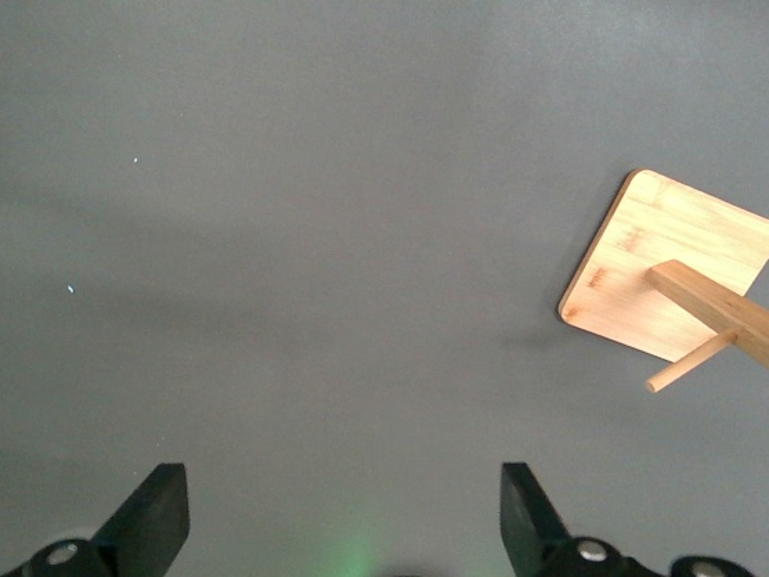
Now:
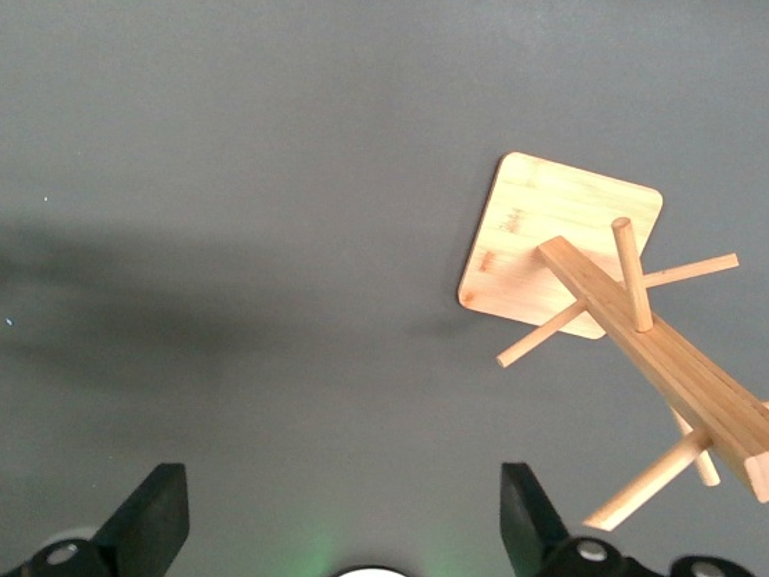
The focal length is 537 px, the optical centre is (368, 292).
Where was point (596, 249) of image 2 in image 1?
[712, 277]
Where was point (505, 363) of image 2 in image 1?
[655, 387]
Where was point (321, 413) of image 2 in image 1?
[394, 416]
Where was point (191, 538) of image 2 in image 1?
[230, 536]
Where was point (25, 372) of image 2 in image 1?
[78, 345]
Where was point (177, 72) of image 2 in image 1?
[306, 39]
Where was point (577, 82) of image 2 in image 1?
[719, 105]
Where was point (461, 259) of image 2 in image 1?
[568, 273]
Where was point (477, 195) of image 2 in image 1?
[597, 209]
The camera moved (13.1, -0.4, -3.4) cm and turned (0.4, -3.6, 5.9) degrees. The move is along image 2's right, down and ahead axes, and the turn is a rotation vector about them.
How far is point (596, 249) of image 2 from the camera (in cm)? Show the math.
In image 1: (712, 277)
Lens distortion: small
Corrected for the turn = (712, 277) rotated by (-0.4, 3.6, -5.9) degrees = (758, 242)
Disparity in x = 758 - 596 = 162 px
Pixels from centre = 758 - 368 = 390 px
Depth = (focal length * move right - pixels from centre * move ahead) / disparity = (537 * 13.1 - 390 * (-3.4)) / 162 = (7034.7 - (-1326)) / 162 = 8360.7 / 162 = 51.6 cm
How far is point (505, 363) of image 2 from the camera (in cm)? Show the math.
In image 1: (655, 387)
Lens distortion: small
Corrected for the turn = (655, 387) rotated by (-0.4, 3.6, -5.9) degrees = (709, 362)
Disparity in x = 709 - 505 = 204 px
Pixels from centre = 709 - 368 = 341 px
Depth = (focal length * move right - pixels from centre * move ahead) / disparity = (537 * 13.1 - 341 * (-3.4)) / 204 = (7034.7 - (-1159.4)) / 204 = 8194.1 / 204 = 40.2 cm
